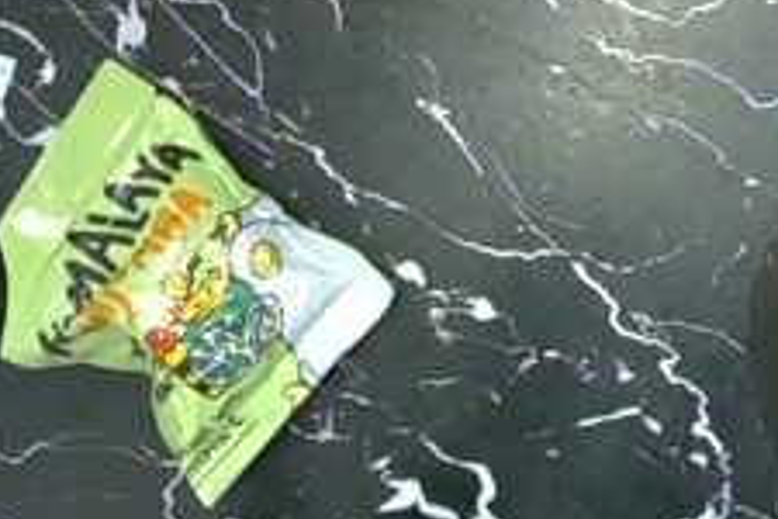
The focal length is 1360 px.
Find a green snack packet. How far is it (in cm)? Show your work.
Position in the image: (157, 268)
Edge pixels: (26, 180), (302, 400)
Apparent span = sqrt((302 - 26)**2 + (400 - 180)**2) = 353 px
Real span ~ 10.0 cm
Distance = focal length * real span / apparent span = 1360 * 10.0 / 353 = 38.5 cm
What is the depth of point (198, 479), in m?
0.37
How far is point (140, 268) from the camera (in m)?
0.38
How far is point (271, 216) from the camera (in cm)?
38.0
